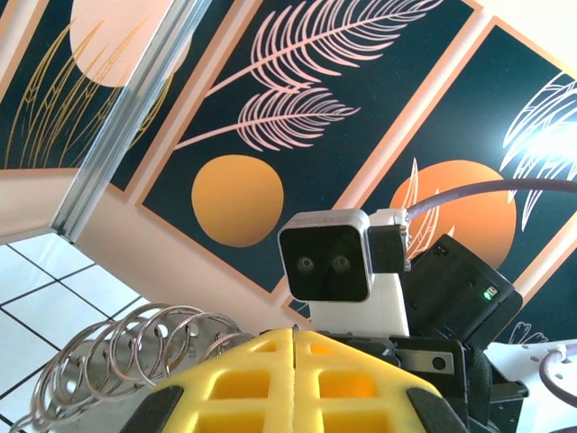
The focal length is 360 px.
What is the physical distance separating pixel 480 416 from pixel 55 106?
61.8cm

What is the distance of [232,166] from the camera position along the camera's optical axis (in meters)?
0.670

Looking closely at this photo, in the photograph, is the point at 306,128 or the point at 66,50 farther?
the point at 306,128

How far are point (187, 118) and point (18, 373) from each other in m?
0.463

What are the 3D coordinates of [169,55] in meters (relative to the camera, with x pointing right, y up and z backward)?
(-0.209, 0.290, -0.629)

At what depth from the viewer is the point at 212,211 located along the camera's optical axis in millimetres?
688

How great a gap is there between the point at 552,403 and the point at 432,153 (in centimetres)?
44.8

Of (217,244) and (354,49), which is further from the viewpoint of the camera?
(217,244)

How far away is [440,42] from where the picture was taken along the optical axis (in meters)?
0.595

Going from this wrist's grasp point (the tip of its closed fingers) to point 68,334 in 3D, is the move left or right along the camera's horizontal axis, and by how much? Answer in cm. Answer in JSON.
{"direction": "left", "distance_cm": 29.3}

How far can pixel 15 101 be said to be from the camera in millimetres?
451

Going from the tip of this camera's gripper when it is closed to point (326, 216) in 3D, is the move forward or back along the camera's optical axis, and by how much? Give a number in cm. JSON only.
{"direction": "forward", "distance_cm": 8.2}

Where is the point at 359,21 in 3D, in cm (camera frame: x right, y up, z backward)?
(12.4, 33.6, -60.4)

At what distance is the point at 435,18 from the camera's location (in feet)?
1.935

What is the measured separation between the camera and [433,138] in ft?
2.043

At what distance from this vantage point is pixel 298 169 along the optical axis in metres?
0.657

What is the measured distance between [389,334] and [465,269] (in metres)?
0.080

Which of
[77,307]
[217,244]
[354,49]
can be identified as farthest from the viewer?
[217,244]

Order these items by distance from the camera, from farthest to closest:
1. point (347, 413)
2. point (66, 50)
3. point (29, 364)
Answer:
1. point (66, 50)
2. point (29, 364)
3. point (347, 413)

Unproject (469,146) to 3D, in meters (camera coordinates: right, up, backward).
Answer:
(0.318, 0.125, -0.618)

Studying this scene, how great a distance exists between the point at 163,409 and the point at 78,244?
0.780m

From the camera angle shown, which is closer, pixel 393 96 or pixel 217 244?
pixel 393 96

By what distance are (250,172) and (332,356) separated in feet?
1.996

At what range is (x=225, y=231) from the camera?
691 millimetres

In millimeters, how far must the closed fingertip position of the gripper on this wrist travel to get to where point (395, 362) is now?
83

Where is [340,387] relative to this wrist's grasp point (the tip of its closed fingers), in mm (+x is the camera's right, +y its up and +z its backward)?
(9, 0, 22)

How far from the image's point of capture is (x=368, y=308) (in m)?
0.180
